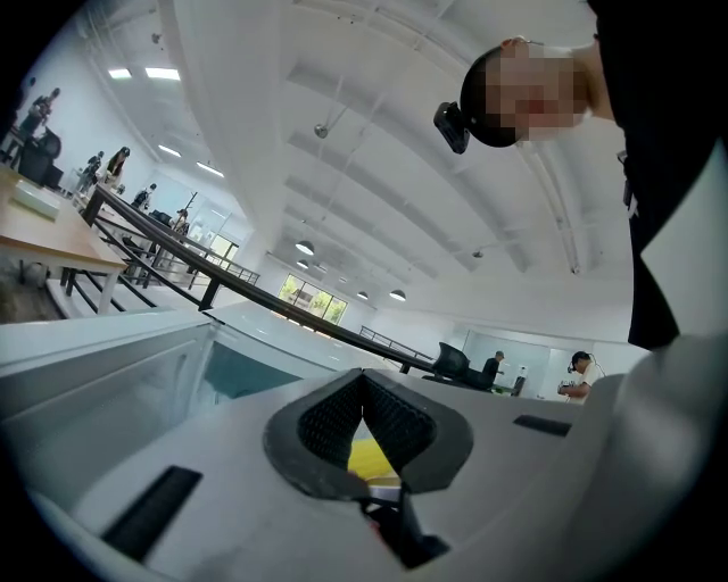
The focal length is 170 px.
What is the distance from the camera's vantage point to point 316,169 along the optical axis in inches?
129.49

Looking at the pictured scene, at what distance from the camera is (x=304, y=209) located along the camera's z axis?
15.728 ft

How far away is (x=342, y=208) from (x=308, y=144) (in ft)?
5.767

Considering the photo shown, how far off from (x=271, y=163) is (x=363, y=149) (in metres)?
2.102

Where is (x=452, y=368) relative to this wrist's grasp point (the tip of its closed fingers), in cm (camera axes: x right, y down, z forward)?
(55.0, 45.3, 83.6)

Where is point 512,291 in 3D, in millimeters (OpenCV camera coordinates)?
(3504, 86, 3288)

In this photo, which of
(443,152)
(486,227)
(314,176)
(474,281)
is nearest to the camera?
(443,152)

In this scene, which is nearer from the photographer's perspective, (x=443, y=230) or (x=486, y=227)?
(x=486, y=227)

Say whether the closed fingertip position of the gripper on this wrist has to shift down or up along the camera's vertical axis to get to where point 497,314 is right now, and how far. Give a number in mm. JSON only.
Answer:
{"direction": "down", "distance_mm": 573}

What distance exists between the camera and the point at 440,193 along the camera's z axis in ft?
8.907

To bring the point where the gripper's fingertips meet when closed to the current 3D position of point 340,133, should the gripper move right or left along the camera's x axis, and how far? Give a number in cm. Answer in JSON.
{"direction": "left", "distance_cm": 38.1}

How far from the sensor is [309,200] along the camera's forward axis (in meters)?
4.256

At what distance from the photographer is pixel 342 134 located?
2351 mm

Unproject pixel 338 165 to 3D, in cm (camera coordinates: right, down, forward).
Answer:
(-48.8, -247.9, 303.2)

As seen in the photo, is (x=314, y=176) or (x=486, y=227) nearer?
(x=486, y=227)

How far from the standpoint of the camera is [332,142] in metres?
2.570

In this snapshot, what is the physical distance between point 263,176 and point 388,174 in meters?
2.796

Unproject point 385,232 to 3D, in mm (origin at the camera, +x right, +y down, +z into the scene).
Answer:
(600, -1489, 4465)

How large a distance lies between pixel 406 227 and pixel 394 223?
32.2 centimetres

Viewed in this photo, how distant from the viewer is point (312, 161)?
122.52 inches

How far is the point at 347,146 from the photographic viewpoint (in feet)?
8.372

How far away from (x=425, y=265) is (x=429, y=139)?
11.780ft

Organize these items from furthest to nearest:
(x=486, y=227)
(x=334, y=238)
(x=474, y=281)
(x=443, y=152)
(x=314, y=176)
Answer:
(x=334, y=238)
(x=474, y=281)
(x=314, y=176)
(x=486, y=227)
(x=443, y=152)

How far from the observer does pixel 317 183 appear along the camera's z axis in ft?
12.094

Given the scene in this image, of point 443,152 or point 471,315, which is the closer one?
point 443,152

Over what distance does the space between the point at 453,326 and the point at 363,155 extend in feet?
15.686

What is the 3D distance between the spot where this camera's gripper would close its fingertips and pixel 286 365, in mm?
181
